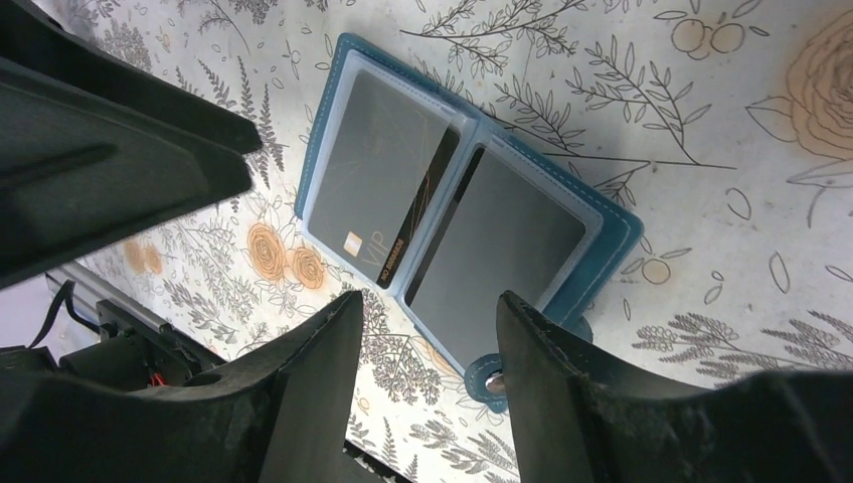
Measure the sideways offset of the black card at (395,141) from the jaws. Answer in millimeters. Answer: 14 mm to the left
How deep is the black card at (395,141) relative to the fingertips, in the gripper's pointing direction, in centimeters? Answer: approx. 7.3 cm
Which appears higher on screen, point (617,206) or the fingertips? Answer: point (617,206)
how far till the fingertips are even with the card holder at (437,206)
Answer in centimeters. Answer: approx. 4.9 cm
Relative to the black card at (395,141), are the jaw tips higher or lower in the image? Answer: lower
